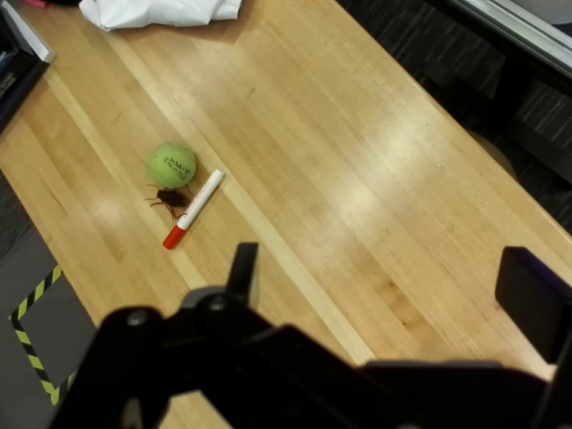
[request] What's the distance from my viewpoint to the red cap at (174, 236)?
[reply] 62.1 centimetres
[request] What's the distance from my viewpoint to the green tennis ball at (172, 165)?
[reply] 57.8 centimetres
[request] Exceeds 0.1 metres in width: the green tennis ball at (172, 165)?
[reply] no
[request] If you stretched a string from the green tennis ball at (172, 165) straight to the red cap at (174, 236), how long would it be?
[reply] 10.5 centimetres
